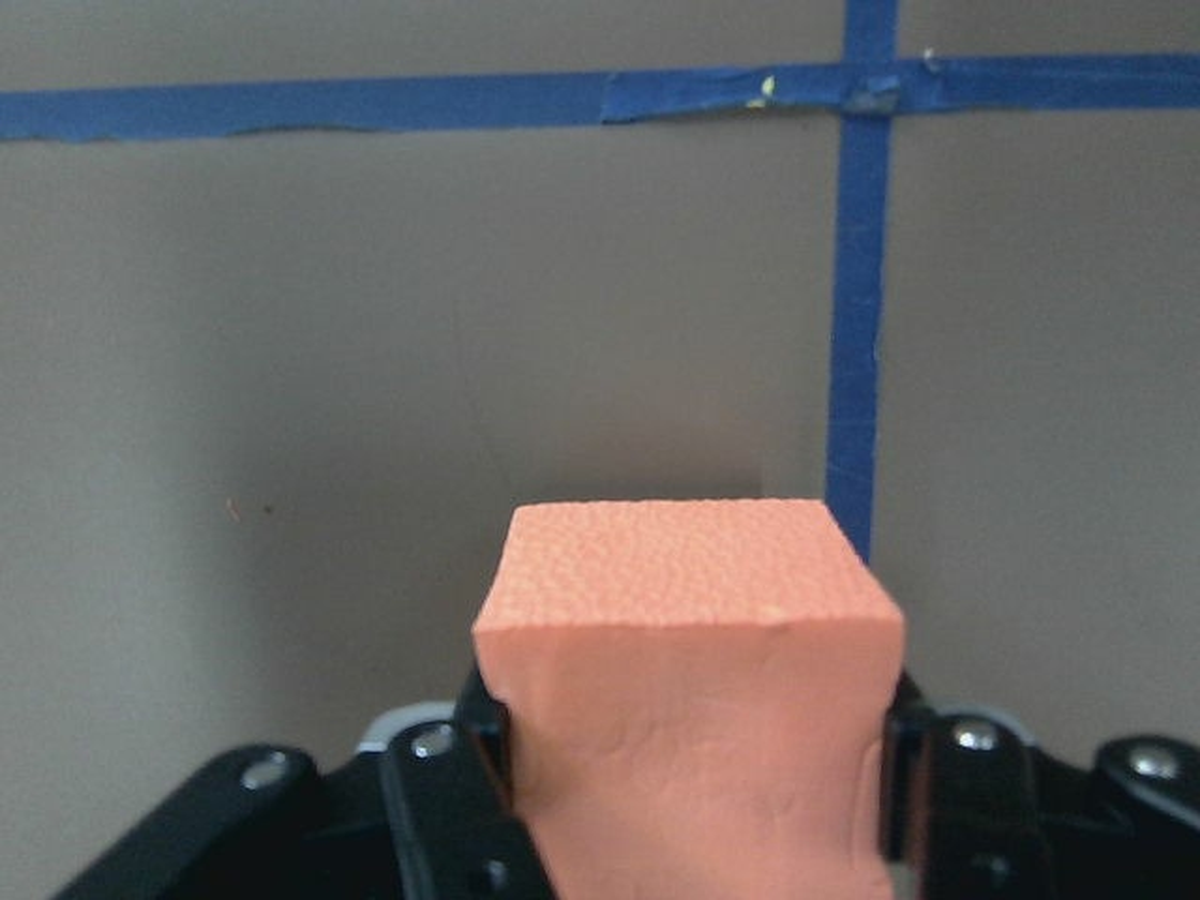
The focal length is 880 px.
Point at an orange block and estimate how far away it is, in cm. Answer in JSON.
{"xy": [689, 657], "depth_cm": 12.3}
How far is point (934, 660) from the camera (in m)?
0.188
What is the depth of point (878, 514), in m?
0.182
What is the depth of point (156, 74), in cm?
16.8
